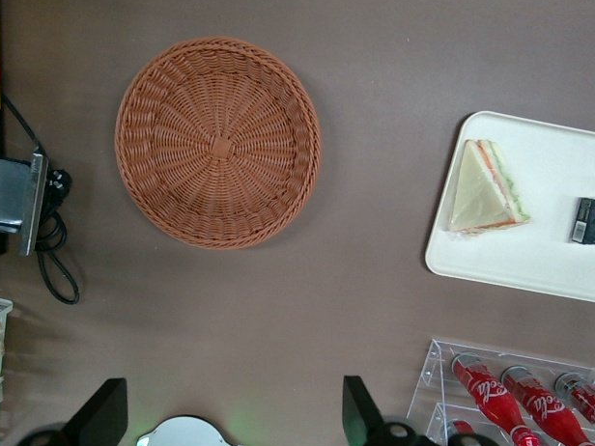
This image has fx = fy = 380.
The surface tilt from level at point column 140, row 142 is 56 degrees.
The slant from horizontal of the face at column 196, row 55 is 57 degrees.
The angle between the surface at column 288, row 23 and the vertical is 90 degrees.
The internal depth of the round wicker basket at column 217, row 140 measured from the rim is 4.7 centimeters.
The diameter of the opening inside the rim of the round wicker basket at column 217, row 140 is 27.4 centimeters.
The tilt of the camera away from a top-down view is 13 degrees.
